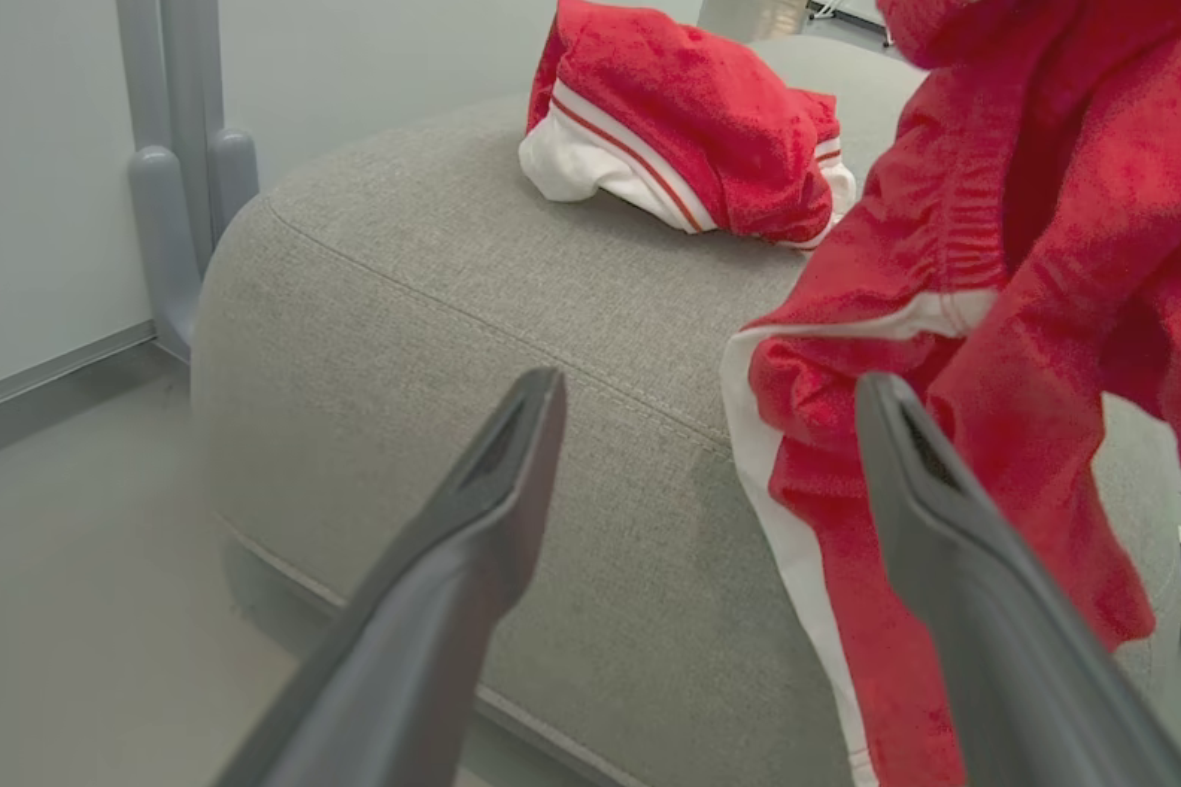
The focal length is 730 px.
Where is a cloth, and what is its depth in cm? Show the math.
Pixel: (670, 127)
Endpoints: (674, 225), (718, 35)
Size in pixels = √((718 − 674)² + (225 − 35)²) = 195 px
Actual size ≈ 9.3 cm
Distance from the camera = focal length × actual size / size in pixels = 730 × 9.3 / 195 = 34.8 cm
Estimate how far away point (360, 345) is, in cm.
35.0
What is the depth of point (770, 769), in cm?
33.8
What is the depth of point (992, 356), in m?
0.16
